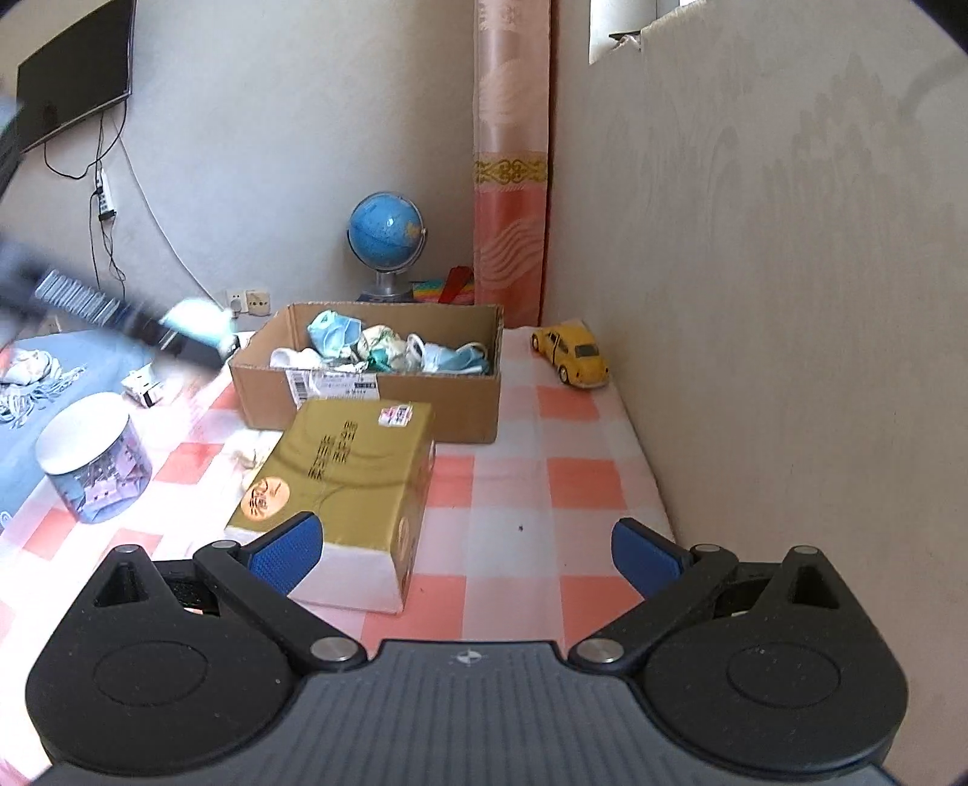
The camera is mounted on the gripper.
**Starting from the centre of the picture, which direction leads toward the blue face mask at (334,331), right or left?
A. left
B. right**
A. left

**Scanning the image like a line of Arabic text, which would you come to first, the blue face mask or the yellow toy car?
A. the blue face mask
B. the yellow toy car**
B. the yellow toy car

